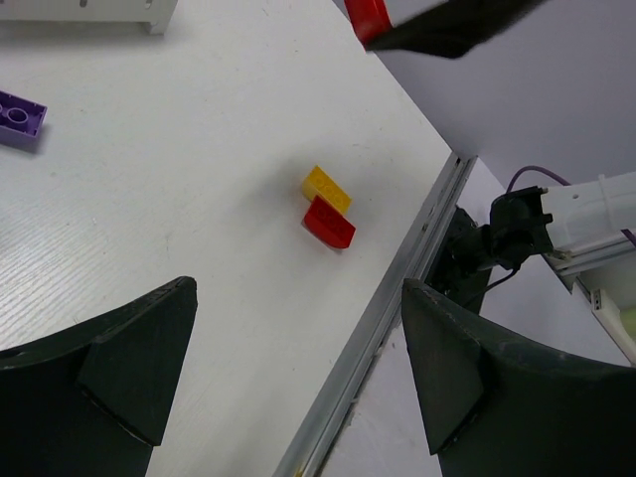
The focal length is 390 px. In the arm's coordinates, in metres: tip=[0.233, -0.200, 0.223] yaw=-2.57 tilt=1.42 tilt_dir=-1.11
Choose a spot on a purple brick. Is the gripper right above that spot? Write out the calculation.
Purple brick: at (21, 114)
Going straight down, the gripper lands at: (148, 370)
Gap right in the image ≈ -0.138 m
Gap up in the image ≈ 0.172 m
Image right, in the arm's axes = (cos(yaw), sin(yaw)) = (cos(-2.57), sin(-2.57)) = (-0.841, -0.541)
Image up, in the arm's axes = (-sin(yaw), cos(yaw)) = (0.541, -0.841)
Move = gap right · image right + gap up · image up = -0.138 · (-0.841, -0.541) + 0.172 · (0.541, -0.841) = (0.209, -0.070) m
Target = tip + move = (0.233, -0.200) + (0.209, -0.070) = (0.442, -0.270) m
Length of the move = √(0.209² + (-0.070)²) = 0.220 m
Lined up (within 0.02 m)? 0.220 ≥ 0.02, so no
